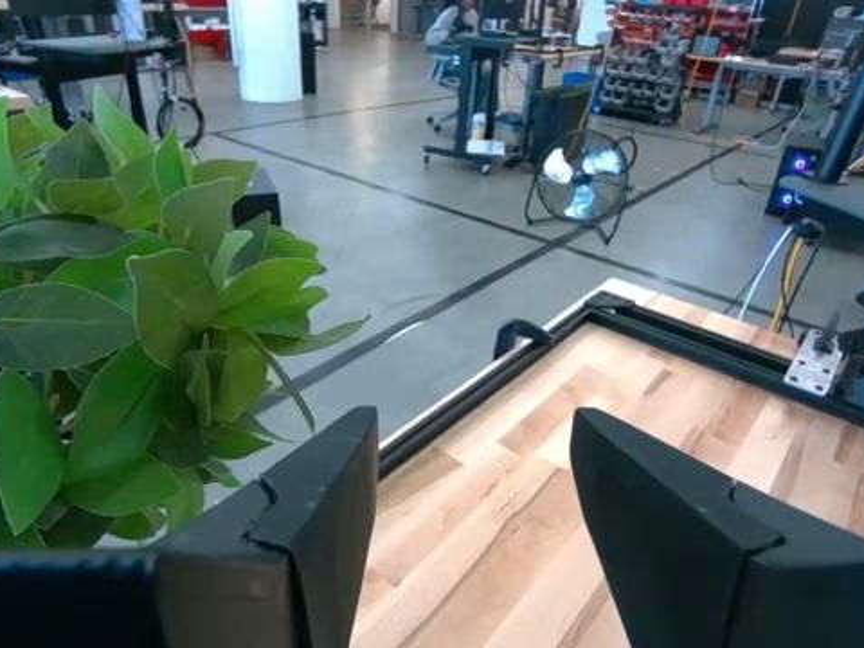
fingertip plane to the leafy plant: 37 mm.
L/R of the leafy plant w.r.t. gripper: Left.
